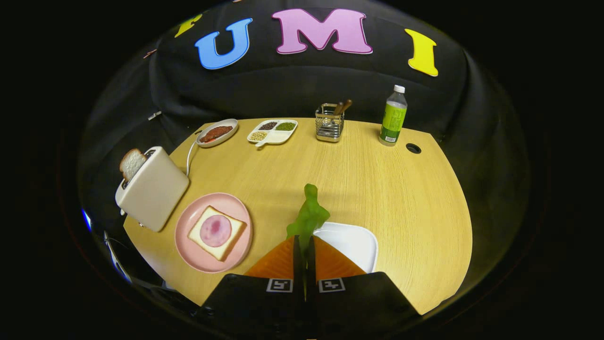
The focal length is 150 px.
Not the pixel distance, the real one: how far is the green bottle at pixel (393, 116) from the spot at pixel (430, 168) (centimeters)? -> 20.6
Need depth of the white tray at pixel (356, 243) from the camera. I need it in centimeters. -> 23.3
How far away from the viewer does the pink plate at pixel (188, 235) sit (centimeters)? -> 23.1
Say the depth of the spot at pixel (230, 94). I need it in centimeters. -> 57.0
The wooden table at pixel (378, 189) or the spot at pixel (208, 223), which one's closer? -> spot at pixel (208, 223)
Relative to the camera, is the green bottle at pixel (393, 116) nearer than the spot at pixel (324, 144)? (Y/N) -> Y
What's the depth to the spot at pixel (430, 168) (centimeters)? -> 35.1
